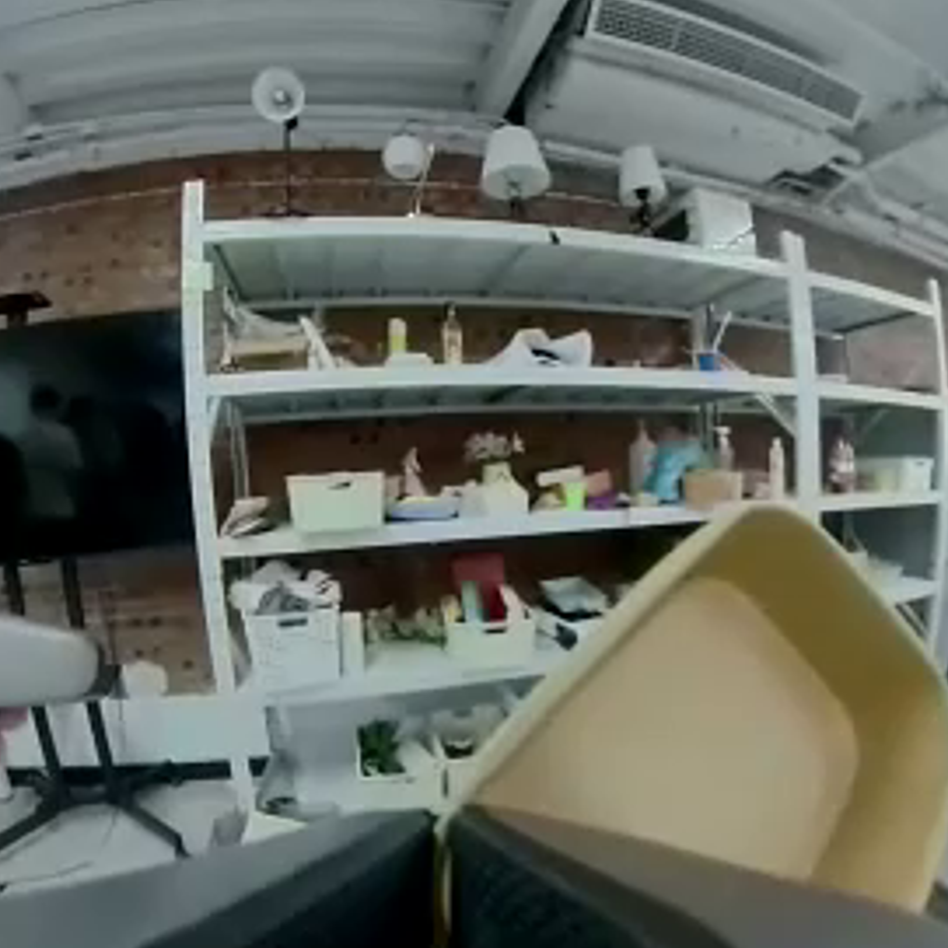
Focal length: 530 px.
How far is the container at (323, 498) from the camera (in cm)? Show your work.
Actual span ≈ 23.2 cm
Edges: (292, 503), (383, 503)
Span in pixels = 383 - 292 = 91 px
Depth = focal length · actual span / span in pixels = 530 · 23.2 / 91 = 135.1 cm
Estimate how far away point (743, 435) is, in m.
2.377
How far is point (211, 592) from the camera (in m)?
1.349
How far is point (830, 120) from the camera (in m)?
1.672
